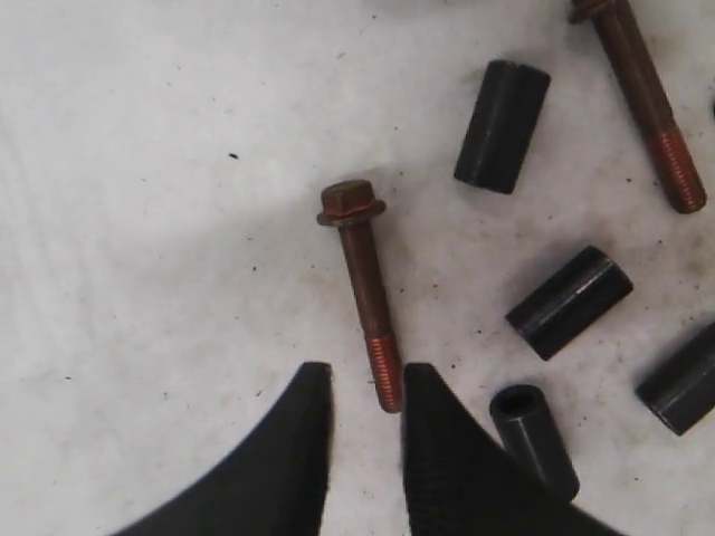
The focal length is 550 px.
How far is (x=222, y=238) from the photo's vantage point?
171 millimetres

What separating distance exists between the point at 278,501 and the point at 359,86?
12.3 cm

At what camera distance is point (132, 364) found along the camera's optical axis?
0.18m

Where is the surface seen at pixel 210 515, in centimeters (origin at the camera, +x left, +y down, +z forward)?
(1.7, 3.1, 6.3)

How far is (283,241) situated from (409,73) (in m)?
0.06

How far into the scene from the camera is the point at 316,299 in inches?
6.89

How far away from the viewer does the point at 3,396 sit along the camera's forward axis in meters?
0.18

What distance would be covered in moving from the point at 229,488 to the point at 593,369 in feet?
0.48

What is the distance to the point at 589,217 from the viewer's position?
171 mm

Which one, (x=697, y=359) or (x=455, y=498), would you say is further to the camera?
(x=697, y=359)

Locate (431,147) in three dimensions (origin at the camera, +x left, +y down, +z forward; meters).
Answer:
(-0.022, -0.029, 0.166)

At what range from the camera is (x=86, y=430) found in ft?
0.60

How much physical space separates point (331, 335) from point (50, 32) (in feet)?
0.40

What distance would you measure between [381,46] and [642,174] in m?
0.09

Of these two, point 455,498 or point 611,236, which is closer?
point 455,498

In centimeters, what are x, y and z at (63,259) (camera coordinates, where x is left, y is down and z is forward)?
(9.1, 0.5, 17.1)

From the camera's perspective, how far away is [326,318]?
0.579 ft

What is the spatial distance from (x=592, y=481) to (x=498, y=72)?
0.14m

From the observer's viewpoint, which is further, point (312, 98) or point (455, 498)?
point (312, 98)

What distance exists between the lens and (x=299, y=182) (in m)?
0.17

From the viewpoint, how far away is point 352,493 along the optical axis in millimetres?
189
